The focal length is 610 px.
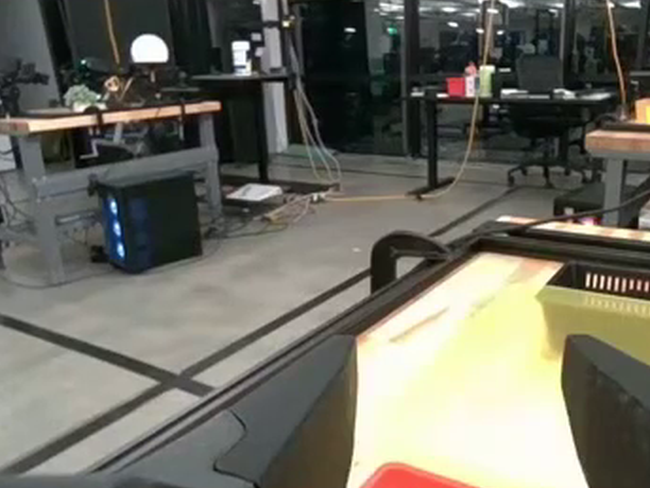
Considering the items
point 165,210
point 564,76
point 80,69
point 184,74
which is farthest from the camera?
point 564,76

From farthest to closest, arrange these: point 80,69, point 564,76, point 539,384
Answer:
point 564,76, point 80,69, point 539,384

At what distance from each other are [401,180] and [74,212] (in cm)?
271.6

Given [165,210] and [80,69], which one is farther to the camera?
[165,210]

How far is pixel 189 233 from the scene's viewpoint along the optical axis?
12.152 feet

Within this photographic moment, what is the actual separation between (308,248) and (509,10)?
264.1 centimetres

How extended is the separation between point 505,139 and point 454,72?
2.287 ft

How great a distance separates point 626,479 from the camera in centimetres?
7.6

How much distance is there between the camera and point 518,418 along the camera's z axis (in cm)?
42.4

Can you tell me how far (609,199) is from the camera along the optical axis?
1.942 metres

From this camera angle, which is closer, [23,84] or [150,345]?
[150,345]

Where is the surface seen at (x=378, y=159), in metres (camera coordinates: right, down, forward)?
(0.522, -0.787, 5.764)

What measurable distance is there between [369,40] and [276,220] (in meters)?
2.029

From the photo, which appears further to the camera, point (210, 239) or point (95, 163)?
point (210, 239)

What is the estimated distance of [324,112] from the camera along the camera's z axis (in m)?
5.784

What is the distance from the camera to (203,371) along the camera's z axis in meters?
2.361

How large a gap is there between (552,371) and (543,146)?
4575 mm

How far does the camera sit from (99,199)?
351.4 cm

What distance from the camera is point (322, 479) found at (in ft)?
0.266

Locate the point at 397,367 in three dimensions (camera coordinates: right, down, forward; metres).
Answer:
(0.063, 0.106, 0.517)

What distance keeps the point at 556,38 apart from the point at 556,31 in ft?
0.186

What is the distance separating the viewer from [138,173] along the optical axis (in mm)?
3533

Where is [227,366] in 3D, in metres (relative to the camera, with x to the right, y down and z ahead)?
(-0.359, 0.464, 2.383)
